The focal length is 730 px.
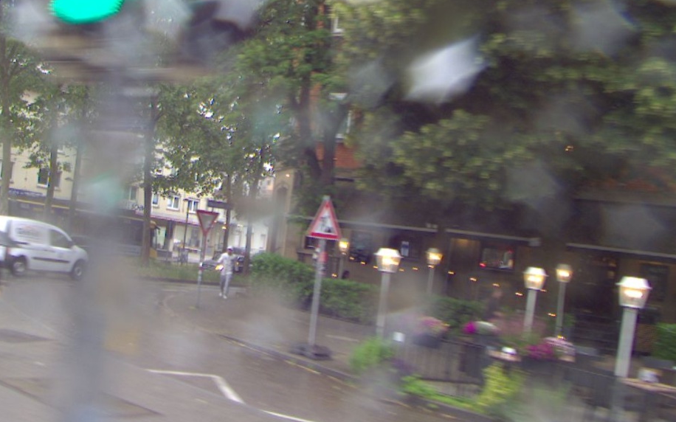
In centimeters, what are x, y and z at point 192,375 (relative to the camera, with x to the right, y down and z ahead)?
(-198, 218, 971)

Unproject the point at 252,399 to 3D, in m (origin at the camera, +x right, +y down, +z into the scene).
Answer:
(-1.05, 2.23, 8.81)

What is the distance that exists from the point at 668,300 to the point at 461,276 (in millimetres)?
5548

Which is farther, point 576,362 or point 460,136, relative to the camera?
point 460,136

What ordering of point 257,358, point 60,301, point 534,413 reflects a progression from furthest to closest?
point 60,301 → point 257,358 → point 534,413

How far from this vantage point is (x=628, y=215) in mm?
22346

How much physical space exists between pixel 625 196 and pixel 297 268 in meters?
9.76

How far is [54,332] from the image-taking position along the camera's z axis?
11.4 meters

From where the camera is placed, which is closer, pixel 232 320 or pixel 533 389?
pixel 533 389

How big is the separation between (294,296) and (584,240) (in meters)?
7.73

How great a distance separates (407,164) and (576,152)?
347cm

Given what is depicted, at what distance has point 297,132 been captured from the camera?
21436 millimetres

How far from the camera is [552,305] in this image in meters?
18.4

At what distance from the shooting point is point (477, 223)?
21.9m

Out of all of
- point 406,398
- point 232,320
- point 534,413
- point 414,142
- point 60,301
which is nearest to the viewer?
point 534,413

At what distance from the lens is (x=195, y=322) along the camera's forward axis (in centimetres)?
1807

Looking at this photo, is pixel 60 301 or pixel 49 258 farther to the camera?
pixel 49 258

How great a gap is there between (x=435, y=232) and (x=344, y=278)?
135 inches

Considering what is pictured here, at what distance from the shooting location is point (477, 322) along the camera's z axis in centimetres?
1392

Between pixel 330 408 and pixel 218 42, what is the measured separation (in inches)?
296

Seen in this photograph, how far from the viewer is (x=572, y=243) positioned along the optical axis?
2053cm

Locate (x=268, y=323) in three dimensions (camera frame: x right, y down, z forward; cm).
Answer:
(-185, 285, 1908)

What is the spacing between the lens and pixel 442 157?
1436cm
